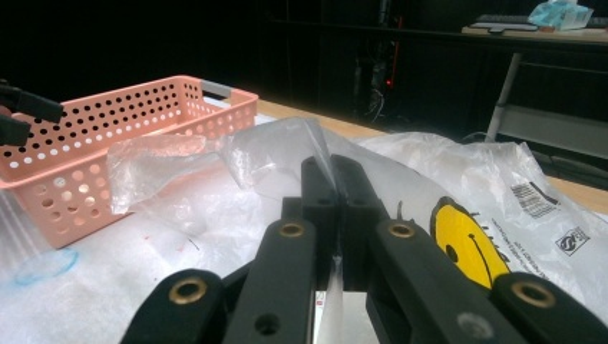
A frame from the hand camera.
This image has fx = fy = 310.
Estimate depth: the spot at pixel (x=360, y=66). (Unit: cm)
Approximately 186.9 cm
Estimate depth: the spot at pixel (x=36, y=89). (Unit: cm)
Approximately 88.3 cm
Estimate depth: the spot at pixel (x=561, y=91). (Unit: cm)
Approximately 126.5 cm
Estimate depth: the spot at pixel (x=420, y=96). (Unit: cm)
Approximately 175.9 cm
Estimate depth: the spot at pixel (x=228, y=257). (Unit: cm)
Approximately 28.5 cm
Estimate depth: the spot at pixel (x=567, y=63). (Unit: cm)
Approximately 121.8 cm
